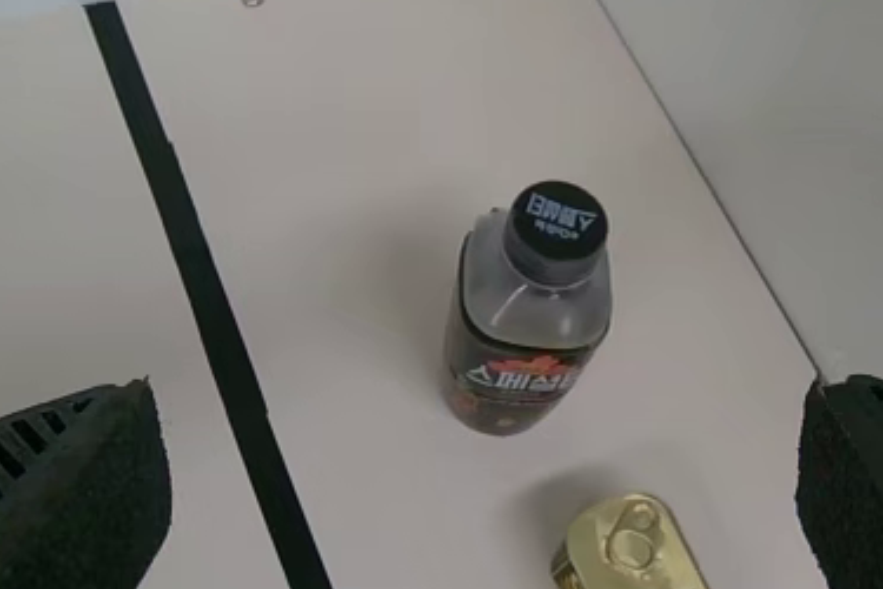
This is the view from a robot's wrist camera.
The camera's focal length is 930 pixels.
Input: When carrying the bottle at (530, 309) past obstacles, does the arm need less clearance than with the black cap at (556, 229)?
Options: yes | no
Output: no
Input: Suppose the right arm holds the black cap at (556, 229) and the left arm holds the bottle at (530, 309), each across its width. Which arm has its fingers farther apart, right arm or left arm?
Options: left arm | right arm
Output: left arm
